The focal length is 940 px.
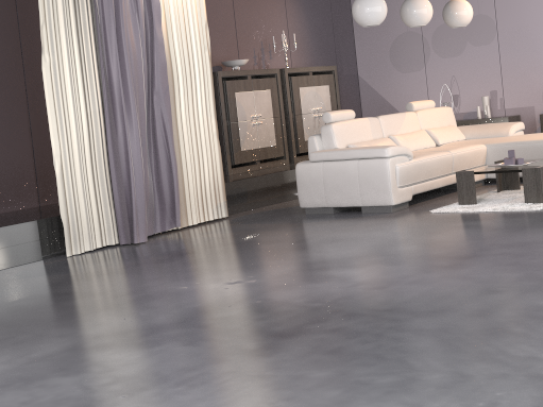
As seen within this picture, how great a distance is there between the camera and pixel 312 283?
4966 millimetres

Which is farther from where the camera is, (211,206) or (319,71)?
(319,71)

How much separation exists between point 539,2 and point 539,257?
21.7 ft

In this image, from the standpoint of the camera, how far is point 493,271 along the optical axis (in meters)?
4.77

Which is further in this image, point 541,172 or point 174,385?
point 541,172

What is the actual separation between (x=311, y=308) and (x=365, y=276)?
0.71 metres

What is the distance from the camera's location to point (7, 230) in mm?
6750

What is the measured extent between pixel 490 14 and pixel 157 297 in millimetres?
7515

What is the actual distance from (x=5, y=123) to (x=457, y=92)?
5907mm

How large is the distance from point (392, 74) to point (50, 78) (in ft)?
20.3

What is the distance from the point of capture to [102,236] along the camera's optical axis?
7275mm

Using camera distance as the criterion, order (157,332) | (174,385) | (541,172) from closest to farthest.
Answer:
(174,385), (157,332), (541,172)

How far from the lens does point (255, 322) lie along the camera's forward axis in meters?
4.19

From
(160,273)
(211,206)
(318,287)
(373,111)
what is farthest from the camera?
(373,111)

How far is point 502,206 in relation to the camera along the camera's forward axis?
711 centimetres

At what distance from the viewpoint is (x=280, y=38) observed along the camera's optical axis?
11101 mm

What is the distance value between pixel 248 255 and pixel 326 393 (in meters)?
3.11

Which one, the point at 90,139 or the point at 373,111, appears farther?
the point at 373,111

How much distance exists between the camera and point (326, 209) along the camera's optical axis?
7.97 m

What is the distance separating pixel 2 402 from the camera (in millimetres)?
3360

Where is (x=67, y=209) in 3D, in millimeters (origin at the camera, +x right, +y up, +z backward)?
(-1520, -46, -7013)

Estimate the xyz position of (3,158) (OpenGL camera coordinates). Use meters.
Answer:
(-2.27, 0.38, -7.94)

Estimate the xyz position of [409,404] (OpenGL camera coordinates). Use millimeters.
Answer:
(416, -604, -2877)
